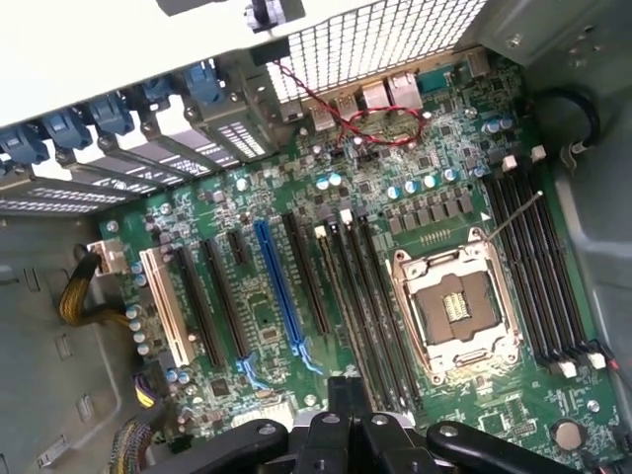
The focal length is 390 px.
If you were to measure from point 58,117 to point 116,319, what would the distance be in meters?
0.17

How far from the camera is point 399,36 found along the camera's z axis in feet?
0.64

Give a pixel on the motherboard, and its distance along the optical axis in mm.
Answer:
(395, 168), 276 mm

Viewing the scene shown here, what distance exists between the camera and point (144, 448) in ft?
0.70

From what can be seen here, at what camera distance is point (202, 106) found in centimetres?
16.7

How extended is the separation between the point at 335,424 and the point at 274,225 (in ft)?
0.64

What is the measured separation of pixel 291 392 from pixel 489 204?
196mm

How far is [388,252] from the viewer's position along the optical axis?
27.8 cm

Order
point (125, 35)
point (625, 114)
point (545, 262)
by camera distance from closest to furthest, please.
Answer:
point (125, 35), point (625, 114), point (545, 262)

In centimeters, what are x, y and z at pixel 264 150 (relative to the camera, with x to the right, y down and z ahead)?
(-3.4, -6.0, 25.7)

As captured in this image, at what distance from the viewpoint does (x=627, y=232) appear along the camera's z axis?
0.736ft

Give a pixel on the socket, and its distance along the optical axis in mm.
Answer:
(456, 307), 277 mm

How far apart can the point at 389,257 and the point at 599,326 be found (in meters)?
0.15

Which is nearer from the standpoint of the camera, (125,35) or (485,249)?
(125,35)

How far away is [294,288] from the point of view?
0.920 ft

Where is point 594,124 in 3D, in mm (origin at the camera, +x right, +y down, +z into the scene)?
(159, -66, 218)

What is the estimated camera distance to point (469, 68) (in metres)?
0.25

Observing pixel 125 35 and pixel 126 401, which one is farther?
pixel 126 401

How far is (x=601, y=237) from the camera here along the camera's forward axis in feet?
0.81
